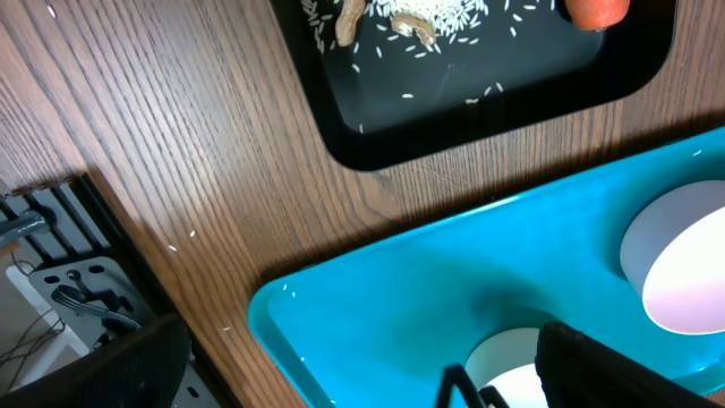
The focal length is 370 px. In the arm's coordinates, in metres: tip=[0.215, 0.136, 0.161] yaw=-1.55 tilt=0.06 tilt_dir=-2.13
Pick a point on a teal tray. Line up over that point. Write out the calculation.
Teal tray: pixel (364, 322)
Going straight down, the gripper lands at: (351, 141)
Error right in the image ≈ 0.010 m
Error up in the image ≈ -0.171 m
Image right, in the arm's axes = (cos(yaw), sin(yaw)) = (cos(-1.55), sin(-1.55)) = (0.021, -1.000)
Image up, in the arm's axes = (-sin(yaw), cos(yaw)) = (1.000, 0.021)
Move = error right × image right + error up × image up = 0.010 × (0.021, -1.000) + (-0.171) × (1.000, 0.021) = (-0.171, -0.014) m
Goal = tip + move = (0.215, 0.136) + (-0.171, -0.014) = (0.044, 0.122) m
Length of the move = √((-0.171)² + (-0.014)²) = 0.172 m
Lined up before the move (within 0.02 m)? 0.172 ≥ 0.02, so no
